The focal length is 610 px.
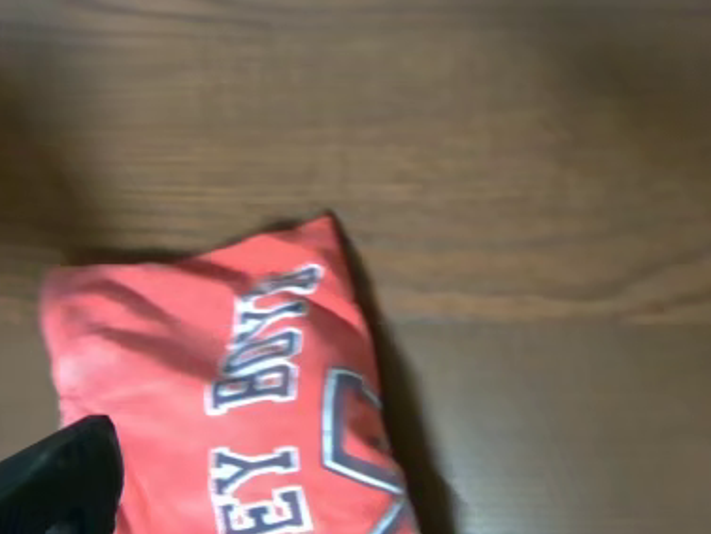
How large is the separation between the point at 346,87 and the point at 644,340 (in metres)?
0.245

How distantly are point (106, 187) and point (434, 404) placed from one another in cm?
26.1

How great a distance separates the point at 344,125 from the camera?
0.399m

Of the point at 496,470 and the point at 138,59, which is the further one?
the point at 138,59

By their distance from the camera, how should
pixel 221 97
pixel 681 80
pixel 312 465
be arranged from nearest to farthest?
pixel 312 465
pixel 681 80
pixel 221 97

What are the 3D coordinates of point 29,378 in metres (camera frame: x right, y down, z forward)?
(-0.211, 0.072, 0.423)

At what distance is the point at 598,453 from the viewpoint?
1.131 ft

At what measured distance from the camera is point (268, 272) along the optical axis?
371 millimetres

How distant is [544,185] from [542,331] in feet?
0.292

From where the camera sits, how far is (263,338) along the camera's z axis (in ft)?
1.105

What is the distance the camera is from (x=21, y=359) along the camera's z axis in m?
0.426

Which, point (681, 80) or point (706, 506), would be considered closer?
point (706, 506)

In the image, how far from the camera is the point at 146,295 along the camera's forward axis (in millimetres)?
375

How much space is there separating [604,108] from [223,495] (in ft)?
1.011

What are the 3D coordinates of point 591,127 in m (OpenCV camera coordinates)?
(0.147, -0.087, 0.365)

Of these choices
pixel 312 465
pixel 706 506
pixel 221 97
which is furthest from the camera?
pixel 221 97

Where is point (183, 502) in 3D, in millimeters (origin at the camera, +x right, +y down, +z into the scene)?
(-83, 115, 315)

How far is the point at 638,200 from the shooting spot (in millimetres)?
355

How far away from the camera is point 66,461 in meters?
0.087

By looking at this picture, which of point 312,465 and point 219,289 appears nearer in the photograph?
point 312,465

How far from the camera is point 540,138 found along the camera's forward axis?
37.1 centimetres

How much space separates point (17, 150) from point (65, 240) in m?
0.077
